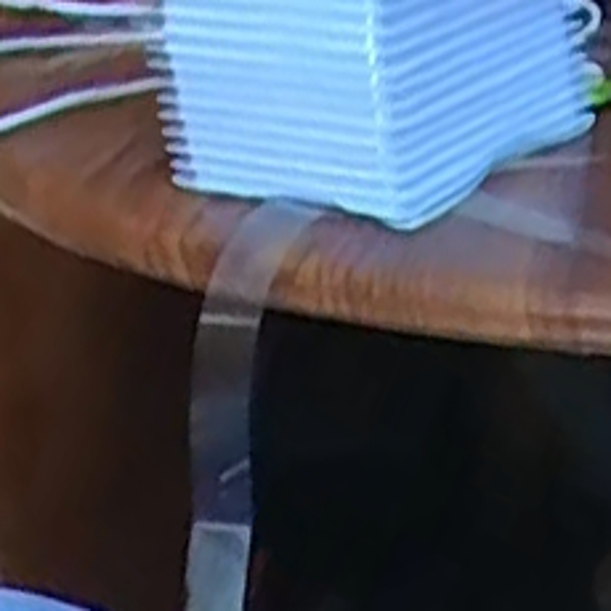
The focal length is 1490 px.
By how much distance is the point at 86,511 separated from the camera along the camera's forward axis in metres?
1.046

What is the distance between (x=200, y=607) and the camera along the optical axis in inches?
18.54

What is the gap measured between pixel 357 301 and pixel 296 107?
7.0 centimetres

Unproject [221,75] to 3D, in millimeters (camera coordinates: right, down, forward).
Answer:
(-26, -71, 470)

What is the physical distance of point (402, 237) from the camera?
0.449 m

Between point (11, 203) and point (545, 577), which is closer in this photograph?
point (11, 203)

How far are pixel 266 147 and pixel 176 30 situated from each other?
0.046 meters

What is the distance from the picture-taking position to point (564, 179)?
47.2 centimetres

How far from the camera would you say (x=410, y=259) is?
1.439 feet

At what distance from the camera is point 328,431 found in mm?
1197

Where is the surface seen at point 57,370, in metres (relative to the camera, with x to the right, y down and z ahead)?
(-0.164, 0.044, 0.991)

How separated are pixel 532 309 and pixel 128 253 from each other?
0.141 meters

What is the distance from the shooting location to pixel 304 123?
457 millimetres

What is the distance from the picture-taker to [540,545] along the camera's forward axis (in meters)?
1.145

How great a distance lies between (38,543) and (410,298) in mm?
712

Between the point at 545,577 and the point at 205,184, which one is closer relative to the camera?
the point at 205,184

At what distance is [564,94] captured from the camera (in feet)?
1.691

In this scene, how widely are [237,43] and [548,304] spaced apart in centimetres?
13.2

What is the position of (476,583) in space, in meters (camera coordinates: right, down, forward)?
(0.142, 0.229, 1.210)

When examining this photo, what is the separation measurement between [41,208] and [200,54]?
0.085 meters
